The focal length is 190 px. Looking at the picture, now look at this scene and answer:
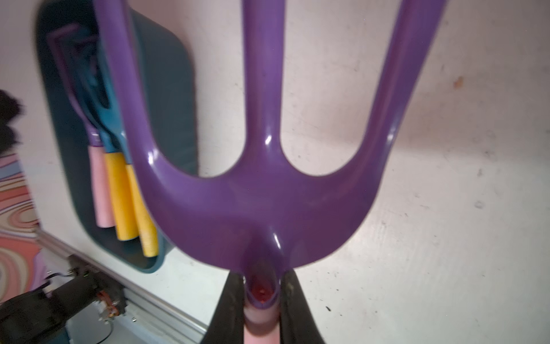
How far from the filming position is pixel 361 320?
0.19 m

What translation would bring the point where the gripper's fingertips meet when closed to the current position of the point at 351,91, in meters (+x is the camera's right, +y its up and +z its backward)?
(0.063, 0.106, -0.049)

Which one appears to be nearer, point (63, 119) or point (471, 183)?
point (471, 183)

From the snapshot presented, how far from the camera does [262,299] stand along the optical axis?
73mm

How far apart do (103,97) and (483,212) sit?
13.59 inches

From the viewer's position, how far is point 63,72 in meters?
0.19

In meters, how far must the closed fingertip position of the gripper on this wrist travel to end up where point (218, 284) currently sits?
0.20

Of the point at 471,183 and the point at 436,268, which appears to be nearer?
the point at 471,183

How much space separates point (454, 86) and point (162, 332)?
51.2 centimetres

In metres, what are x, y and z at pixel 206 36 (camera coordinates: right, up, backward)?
(-0.055, 0.115, -0.176)

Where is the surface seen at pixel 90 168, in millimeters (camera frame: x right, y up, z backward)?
(-234, 4, -255)

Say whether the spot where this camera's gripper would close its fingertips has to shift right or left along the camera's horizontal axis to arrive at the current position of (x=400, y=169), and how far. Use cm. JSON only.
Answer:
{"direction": "right", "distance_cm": 10.0}

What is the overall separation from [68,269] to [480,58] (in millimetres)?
774

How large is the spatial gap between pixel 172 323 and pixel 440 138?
0.44 m

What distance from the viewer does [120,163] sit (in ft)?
0.75

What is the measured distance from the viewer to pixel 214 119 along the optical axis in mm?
195

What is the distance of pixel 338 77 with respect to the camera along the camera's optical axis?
0.14 metres

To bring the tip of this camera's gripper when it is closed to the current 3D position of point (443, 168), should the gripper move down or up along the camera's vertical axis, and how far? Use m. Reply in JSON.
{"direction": "up", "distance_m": 0.053}

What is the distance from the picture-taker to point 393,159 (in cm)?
14.6

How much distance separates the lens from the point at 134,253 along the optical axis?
24.1 cm

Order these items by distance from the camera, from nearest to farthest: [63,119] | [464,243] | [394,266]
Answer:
[464,243] < [394,266] < [63,119]

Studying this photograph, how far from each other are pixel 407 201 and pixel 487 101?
0.242 ft

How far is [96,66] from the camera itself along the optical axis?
0.20 meters

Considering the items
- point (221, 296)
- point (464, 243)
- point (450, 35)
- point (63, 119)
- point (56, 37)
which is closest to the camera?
point (221, 296)

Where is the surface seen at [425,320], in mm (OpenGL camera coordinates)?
(138, -120, -166)

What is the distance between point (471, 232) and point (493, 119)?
0.241 ft
